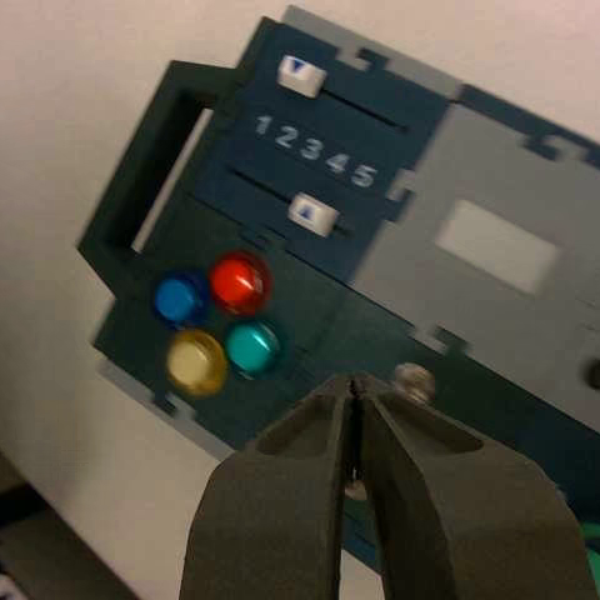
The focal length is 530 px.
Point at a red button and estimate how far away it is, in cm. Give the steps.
Location: (238, 274)
Endpoints: (240, 251), (240, 314)
Apparent size = 314 − 251 = 63 px
True size ≈ 3.1 cm
Depth = focal length × true size / apparent size = 530 × 3.1 / 63 = 26.1 cm
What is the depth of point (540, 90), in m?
0.317
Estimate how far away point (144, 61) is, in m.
0.387
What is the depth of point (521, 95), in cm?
31.9
